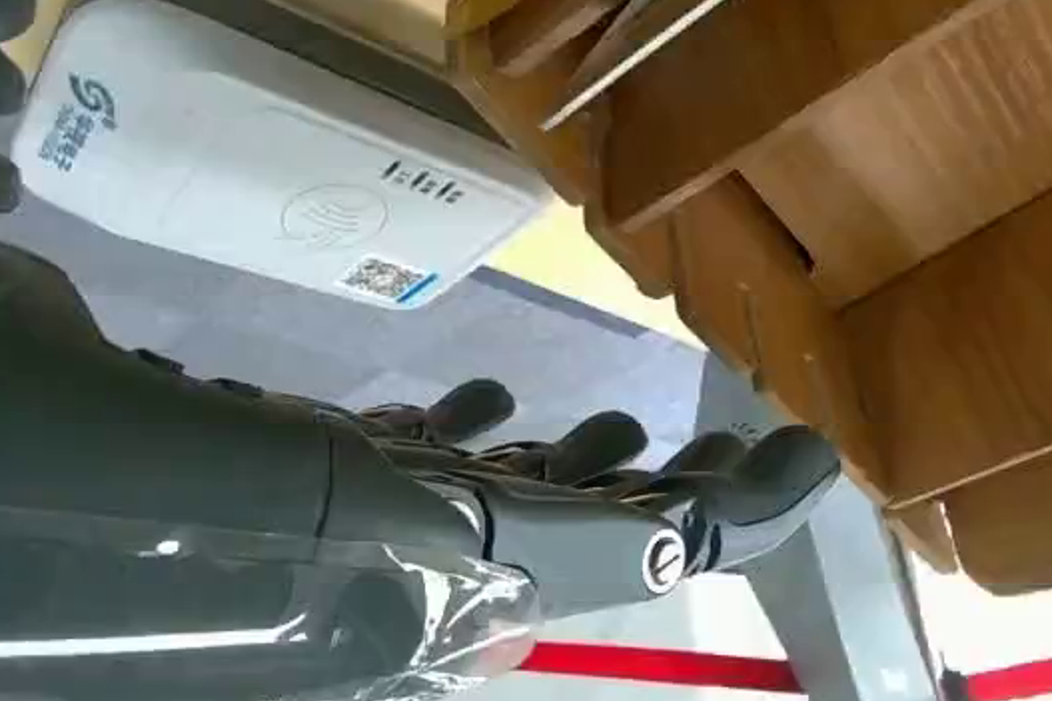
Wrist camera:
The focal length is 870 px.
<question>Actual length of the white sensor, please. (in centimeters) Roughly is fine. Digits only.</question>
<answer>12</answer>
<question>As seen in the photo, which lies farther from the camera: the box or the white sensor?</question>
<answer>white sensor</answer>
